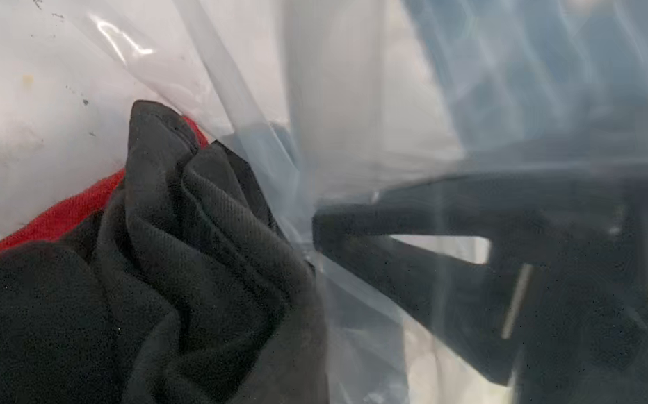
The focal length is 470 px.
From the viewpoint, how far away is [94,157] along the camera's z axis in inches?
9.69

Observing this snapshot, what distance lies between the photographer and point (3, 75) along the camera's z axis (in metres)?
0.225

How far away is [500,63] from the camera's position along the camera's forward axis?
2.082ft

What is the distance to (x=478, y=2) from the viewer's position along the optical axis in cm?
64.4

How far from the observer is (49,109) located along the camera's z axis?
23.7 centimetres

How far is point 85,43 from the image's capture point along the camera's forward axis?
10.71 inches

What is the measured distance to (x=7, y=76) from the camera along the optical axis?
227 mm

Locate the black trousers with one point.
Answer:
(189, 264)
